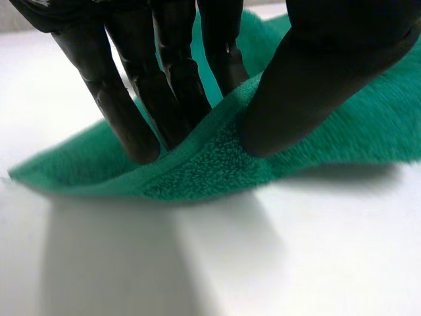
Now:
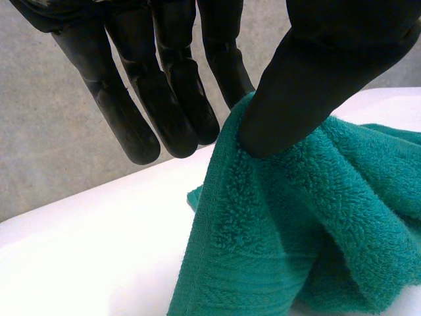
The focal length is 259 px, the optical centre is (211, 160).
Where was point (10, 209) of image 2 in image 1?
out of view
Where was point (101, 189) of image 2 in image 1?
[32, 34]
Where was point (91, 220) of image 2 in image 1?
[12, 53]
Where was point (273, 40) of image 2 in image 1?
out of view
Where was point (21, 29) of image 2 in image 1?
out of view
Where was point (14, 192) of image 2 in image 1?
out of view
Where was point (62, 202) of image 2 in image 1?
out of view
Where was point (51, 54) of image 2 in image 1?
out of view
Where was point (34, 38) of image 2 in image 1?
out of view
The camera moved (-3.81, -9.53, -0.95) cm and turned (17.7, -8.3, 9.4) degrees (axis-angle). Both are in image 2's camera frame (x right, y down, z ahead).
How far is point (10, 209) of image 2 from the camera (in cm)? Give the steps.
Same point in image 1: out of view, so can't triangulate
Depth: about 59.8 cm
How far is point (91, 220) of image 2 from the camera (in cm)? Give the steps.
Same point in image 1: (12, 53)
Lens distortion: small
Corrected for the turn = (12, 53) rotated by (-17.7, 8.3, -9.4) degrees = (68, 169)
Disparity in y = 169 - 220 = -51 px
Pixels from centre = 169 - 160 = 9 px
Depth = (focal length * move down - pixels from centre * move ahead) / disparity = (259 * (-9.53) - 9 * (-0.95)) / (-51) = (-2468.27 - (-8.55)) / (-51) = -2459.72 / (-51) = 48.2 cm
